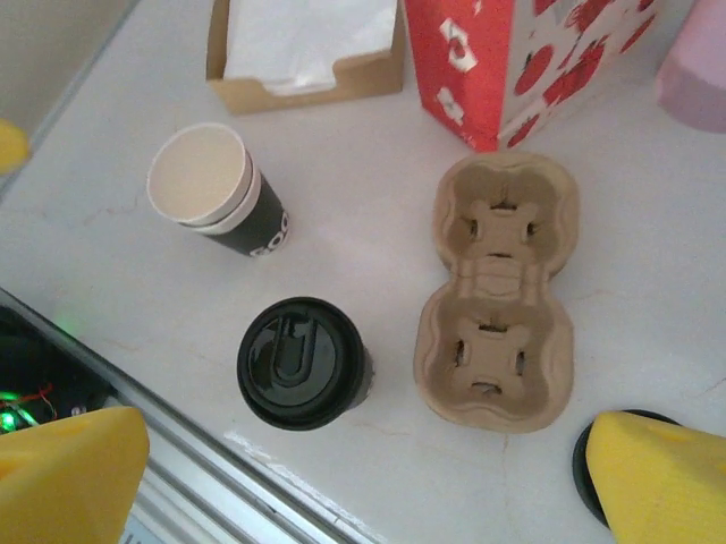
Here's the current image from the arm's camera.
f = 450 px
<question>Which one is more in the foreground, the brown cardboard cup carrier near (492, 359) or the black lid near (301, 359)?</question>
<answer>The black lid</answer>
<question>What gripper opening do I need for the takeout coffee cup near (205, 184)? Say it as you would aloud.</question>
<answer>Eight centimetres</answer>
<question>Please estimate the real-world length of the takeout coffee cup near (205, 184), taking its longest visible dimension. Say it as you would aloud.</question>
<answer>Twelve centimetres</answer>
